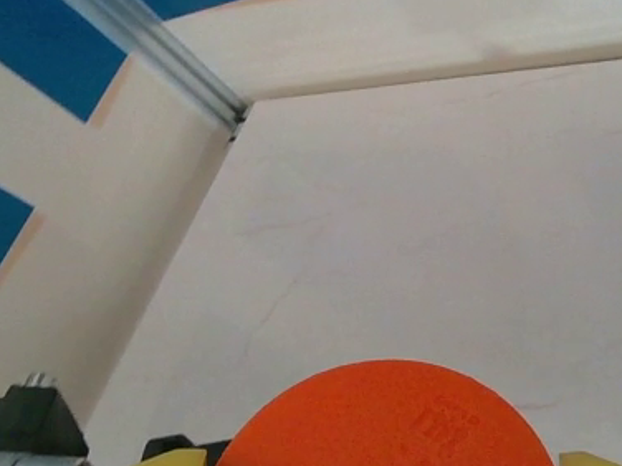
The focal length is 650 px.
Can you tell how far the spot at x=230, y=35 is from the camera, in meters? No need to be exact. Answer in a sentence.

The z-distance from the camera to the spot at x=230, y=35 is 0.73 m.

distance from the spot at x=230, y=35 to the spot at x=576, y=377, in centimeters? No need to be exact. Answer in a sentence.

Measured point to point, the spot at x=230, y=35 and the spot at x=576, y=377 are 52 cm apart.

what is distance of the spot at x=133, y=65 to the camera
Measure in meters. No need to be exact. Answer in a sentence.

The spot at x=133, y=65 sits 0.79 m from the camera.

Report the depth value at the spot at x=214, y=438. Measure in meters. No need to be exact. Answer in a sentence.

The distance between the lens and the spot at x=214, y=438 is 0.56 m.

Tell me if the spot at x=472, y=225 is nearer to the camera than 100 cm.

yes

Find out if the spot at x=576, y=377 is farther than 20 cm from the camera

yes

